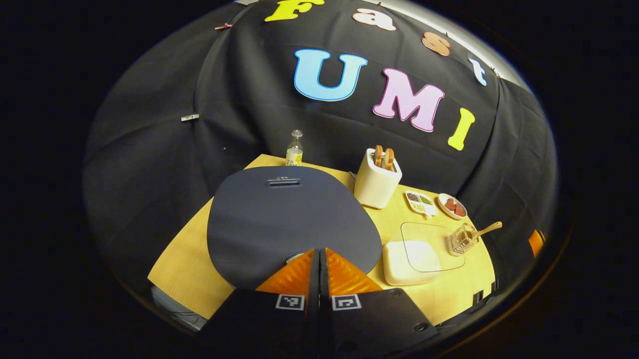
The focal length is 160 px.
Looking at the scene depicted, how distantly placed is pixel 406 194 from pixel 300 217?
610mm

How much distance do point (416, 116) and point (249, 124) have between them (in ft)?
2.643

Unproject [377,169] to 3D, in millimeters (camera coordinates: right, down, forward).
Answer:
(177, -47, 469)

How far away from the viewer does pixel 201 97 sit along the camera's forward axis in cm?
56.9

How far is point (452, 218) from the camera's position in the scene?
0.555m

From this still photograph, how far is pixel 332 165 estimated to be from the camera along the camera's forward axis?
76.9 cm

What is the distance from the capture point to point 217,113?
2.105ft

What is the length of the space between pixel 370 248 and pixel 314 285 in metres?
0.109

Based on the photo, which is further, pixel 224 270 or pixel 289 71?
pixel 289 71

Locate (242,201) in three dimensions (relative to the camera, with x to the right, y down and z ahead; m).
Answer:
(-0.102, 0.028, 0.193)

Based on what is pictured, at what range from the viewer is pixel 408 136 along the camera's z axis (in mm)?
660

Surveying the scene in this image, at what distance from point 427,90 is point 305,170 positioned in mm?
758

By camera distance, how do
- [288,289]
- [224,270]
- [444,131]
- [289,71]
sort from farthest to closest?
[444,131]
[289,71]
[224,270]
[288,289]

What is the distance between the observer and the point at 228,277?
0.356 feet

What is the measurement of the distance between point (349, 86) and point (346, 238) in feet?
2.261

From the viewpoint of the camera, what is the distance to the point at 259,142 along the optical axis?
724mm

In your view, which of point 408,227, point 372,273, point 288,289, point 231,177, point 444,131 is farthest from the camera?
point 444,131

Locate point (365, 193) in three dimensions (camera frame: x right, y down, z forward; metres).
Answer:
(0.153, 0.042, 0.521)

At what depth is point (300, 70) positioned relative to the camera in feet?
1.778

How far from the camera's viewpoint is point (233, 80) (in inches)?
21.83

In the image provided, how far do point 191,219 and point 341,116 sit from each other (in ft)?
2.360

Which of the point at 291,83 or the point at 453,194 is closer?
the point at 291,83

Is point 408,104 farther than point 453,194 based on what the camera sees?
No
